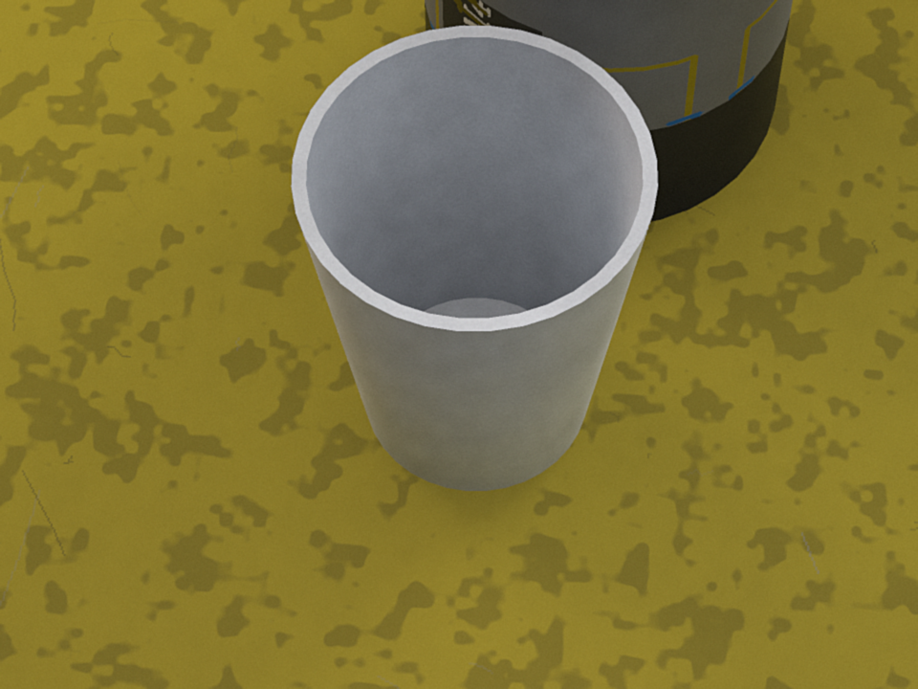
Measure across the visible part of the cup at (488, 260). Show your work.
Real size ≈ 7.1 cm
Edge pixels: (293, 195), (621, 304)
Size in pixels = sqrt((621 - 293)^2 + (304 - 195)^2) = 346 px
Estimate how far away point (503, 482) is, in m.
0.597
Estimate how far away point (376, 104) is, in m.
0.557
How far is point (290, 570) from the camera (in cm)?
59.1
